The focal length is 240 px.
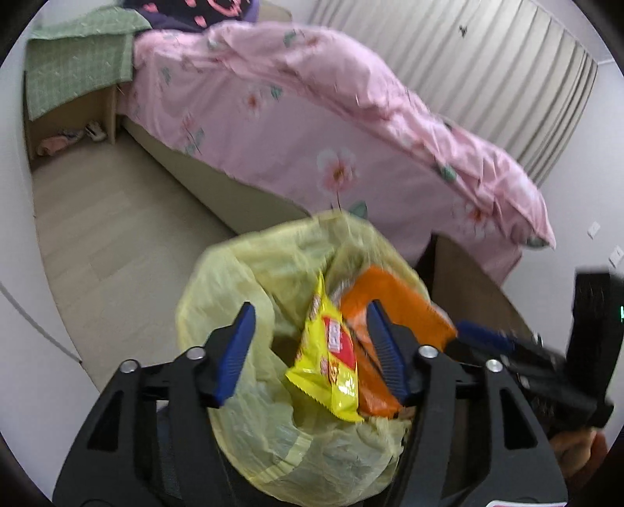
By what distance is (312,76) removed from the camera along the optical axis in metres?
0.41

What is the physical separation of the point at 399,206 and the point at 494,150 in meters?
0.27

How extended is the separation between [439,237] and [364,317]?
23.2 cm

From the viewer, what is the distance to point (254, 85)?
20.07 inches

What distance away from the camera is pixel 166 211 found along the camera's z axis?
2.658 ft

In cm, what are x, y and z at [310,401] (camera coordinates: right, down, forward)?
(0.1, 9.9, 13.2)

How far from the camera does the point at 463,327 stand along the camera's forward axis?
18.1 cm

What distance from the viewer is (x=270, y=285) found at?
17.6 cm

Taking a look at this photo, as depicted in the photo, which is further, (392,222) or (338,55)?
(392,222)

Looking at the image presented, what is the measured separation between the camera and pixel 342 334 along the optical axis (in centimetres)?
19.6

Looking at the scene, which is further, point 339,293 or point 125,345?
point 125,345

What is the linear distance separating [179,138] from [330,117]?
61.1cm

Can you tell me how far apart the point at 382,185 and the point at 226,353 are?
0.48m

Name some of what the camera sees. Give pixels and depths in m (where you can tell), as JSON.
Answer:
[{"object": "orange packet", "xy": [390, 312]}, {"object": "pink floral cover", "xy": [312, 129], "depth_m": 0.501}, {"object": "green-clothed bedside shelf", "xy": [78, 74]}, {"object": "pale yellow bag", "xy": [242, 273], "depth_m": 0.148}, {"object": "yellow wafer packet", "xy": [332, 362], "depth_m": 0.157}]

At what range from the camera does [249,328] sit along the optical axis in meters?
0.10

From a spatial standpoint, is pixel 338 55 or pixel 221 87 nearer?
pixel 338 55

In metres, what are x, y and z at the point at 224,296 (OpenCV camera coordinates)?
(-0.052, 0.029, 0.138)

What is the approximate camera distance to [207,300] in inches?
5.32
